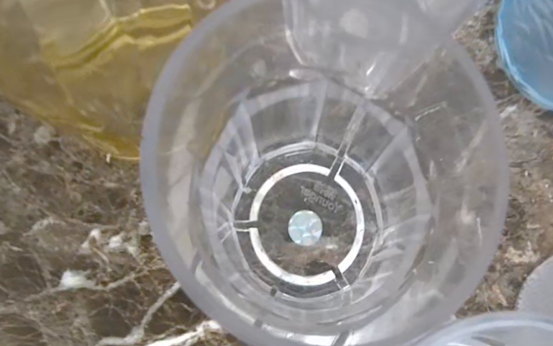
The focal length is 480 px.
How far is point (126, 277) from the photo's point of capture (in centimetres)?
19.1

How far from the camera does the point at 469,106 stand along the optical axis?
0.117 metres

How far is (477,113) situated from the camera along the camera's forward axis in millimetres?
115

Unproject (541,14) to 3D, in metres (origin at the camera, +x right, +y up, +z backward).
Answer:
(0.102, 0.057, -0.178)

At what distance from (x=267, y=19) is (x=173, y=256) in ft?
0.195

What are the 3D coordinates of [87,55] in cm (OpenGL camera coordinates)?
(-3.7, 2.2, -10.7)

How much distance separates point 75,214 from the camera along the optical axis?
197 millimetres

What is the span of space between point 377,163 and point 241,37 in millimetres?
79

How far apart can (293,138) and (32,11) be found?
118 millimetres

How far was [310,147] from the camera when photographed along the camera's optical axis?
20.0 cm

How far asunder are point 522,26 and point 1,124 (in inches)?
8.17

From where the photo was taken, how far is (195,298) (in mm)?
103

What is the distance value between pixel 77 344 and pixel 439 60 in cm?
15.6

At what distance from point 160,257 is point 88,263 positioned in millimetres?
26

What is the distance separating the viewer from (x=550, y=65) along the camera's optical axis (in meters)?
0.185

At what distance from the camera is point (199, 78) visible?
12.3cm

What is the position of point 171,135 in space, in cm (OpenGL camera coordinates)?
(-2.3, 0.7, -11.7)

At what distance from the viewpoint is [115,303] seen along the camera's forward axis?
189 millimetres
